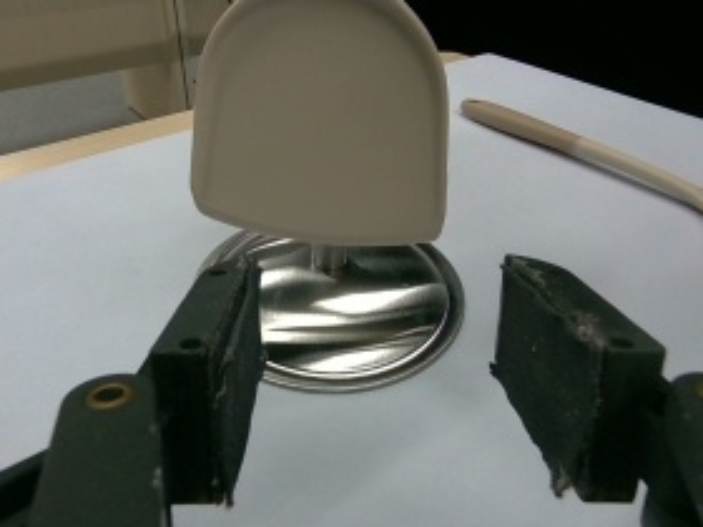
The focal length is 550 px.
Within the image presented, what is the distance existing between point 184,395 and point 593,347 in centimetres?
5.5

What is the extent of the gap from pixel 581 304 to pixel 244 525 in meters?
0.162

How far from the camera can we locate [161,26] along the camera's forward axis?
1383mm

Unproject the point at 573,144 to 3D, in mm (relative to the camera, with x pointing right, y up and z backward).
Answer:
(175, 94, -433)

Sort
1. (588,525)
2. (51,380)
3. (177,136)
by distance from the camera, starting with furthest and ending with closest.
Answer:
(177,136)
(51,380)
(588,525)

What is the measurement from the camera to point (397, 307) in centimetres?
29.3

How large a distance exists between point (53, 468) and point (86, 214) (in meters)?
0.328

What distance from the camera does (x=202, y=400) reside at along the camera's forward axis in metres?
0.074

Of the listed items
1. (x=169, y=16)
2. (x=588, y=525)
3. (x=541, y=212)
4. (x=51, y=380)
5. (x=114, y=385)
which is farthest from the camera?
(x=169, y=16)

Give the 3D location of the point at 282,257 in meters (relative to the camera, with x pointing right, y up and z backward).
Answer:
(-0.041, 0.004, -0.317)

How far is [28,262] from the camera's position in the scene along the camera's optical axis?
308 millimetres

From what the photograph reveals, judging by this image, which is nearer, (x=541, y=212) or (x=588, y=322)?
(x=588, y=322)

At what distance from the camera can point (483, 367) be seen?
268 mm

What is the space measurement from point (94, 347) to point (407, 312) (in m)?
0.158

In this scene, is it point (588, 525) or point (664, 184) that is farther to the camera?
point (664, 184)

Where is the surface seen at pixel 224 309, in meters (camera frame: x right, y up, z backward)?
(-0.020, -0.007, -0.085)

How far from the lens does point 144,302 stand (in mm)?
288

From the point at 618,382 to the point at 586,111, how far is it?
0.512 meters

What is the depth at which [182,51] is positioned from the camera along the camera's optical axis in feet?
4.729

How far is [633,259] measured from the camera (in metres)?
0.342

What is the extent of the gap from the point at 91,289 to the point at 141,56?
1.293 metres

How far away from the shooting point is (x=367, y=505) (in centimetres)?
20.7
